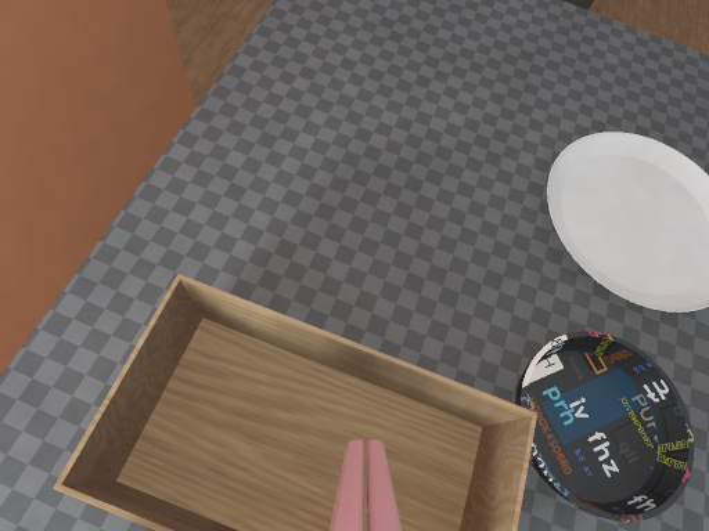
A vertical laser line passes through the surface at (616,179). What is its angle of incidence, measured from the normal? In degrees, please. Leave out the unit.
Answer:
0
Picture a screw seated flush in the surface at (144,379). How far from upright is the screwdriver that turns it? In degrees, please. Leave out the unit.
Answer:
90
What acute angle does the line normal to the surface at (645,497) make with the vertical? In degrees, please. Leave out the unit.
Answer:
72
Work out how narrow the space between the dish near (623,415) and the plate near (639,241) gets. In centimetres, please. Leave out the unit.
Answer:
4.6
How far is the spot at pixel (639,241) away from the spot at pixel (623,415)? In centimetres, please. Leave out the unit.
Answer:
16.1
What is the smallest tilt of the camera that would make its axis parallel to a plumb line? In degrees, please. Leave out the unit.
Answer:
25
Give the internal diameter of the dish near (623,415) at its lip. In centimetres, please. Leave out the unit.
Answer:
11.8
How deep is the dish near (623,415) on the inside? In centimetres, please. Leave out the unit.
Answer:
2.3
